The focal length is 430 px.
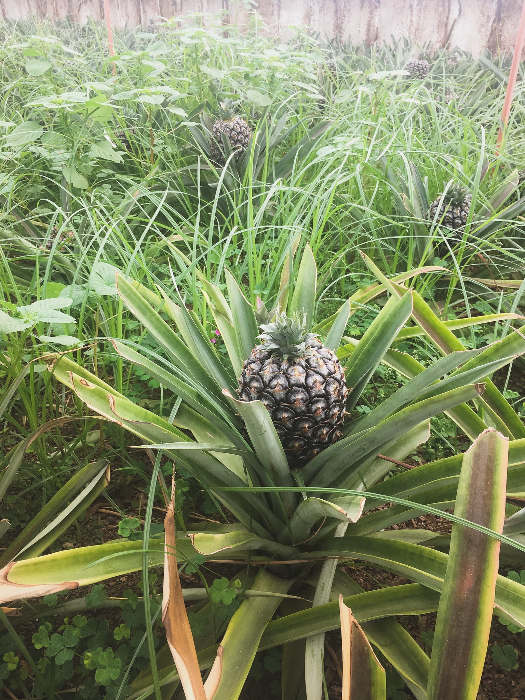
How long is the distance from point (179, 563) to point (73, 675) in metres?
0.25

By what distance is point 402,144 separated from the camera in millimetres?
2129

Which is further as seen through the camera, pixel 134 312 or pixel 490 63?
pixel 490 63

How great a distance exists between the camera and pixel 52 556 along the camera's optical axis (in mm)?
627

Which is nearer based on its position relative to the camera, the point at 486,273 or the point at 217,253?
the point at 217,253

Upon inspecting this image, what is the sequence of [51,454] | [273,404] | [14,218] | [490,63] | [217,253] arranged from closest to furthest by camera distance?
[273,404] < [51,454] < [217,253] < [14,218] < [490,63]

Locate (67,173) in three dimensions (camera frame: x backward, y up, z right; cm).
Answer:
(-166, 68, -75)

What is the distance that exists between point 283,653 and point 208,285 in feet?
2.46

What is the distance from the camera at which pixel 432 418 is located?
1.31m

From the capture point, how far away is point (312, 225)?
1856 mm

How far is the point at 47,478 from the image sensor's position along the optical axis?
3.37 ft

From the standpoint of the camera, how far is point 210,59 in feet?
11.7

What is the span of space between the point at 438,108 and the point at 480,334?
2.86 metres

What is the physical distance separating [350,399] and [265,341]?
218 mm

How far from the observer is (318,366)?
0.80 metres

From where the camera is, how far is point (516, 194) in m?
2.27

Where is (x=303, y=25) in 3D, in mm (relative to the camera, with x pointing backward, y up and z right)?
(-4090, 3070, 387)

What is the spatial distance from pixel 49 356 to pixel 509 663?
1.09 m

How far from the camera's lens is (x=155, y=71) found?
2127 millimetres

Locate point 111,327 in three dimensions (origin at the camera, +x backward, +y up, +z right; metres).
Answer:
(-1.30, 0.07, -0.45)

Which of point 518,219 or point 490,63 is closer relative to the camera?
point 518,219

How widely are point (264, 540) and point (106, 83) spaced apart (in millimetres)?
2442

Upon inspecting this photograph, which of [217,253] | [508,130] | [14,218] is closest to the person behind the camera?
[217,253]
